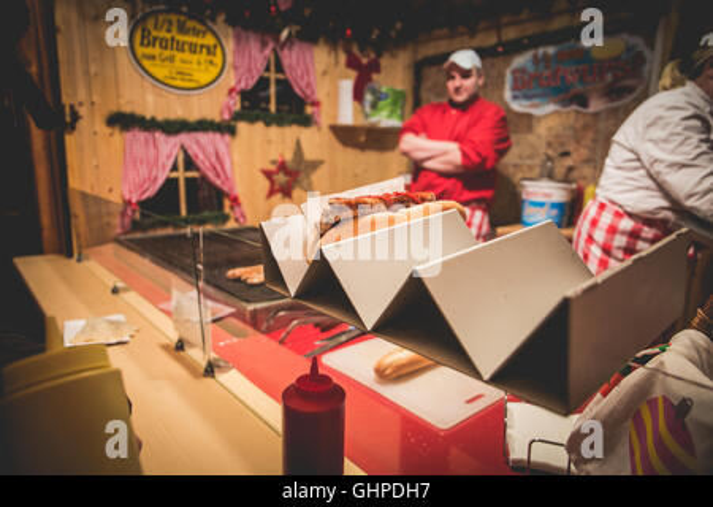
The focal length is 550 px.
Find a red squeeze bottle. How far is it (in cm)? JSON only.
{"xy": [312, 426], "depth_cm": 75.2}
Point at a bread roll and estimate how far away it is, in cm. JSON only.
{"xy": [400, 363], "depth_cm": 111.1}
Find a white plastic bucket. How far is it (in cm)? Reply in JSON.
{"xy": [545, 202], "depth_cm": 271.1}
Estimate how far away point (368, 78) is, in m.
3.793
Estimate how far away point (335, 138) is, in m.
3.721
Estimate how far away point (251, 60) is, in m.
3.219
